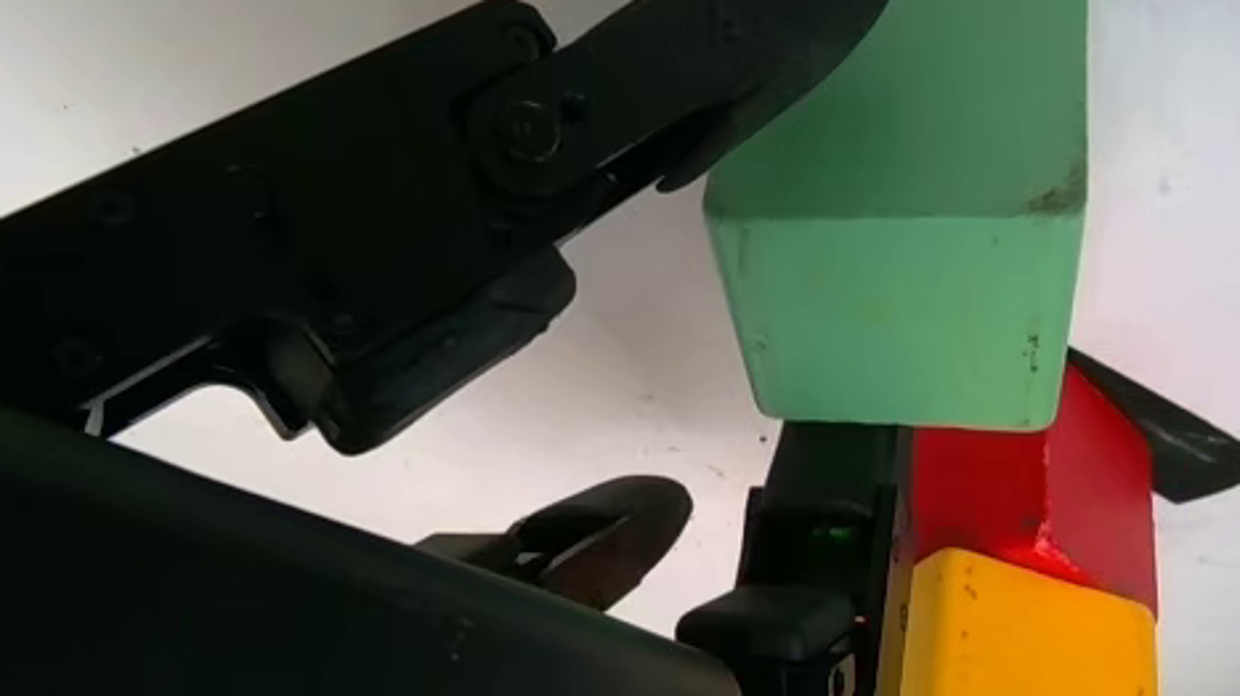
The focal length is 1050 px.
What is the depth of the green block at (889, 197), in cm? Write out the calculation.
Actual size ≈ 4.3 cm
Opposite edges: (707, 197), (1084, 197)
Size in the image = 1084 − 707 = 377 px
Distance = focal length × actual size / size in the image = 1050 × 4.3 / 377 = 12.0 cm
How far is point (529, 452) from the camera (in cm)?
30.7
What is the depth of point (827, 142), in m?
0.128
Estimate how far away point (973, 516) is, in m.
0.201
